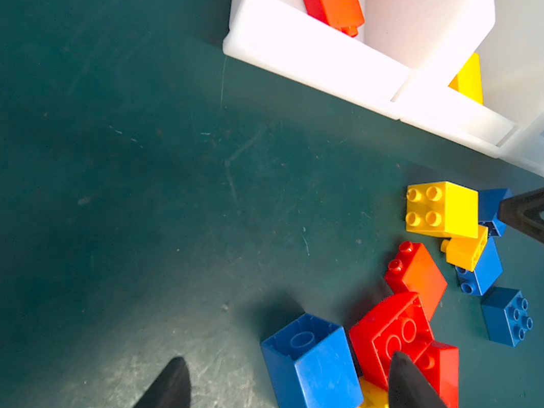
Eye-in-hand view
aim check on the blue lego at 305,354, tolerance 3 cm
no
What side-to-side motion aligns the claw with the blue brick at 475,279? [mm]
146 mm right
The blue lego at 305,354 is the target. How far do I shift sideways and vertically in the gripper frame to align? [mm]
10 mm right and 54 mm down
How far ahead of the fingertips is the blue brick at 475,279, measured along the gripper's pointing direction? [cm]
13.3 cm
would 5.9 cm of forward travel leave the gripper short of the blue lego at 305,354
no
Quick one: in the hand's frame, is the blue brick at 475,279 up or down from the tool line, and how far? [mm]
103 mm down
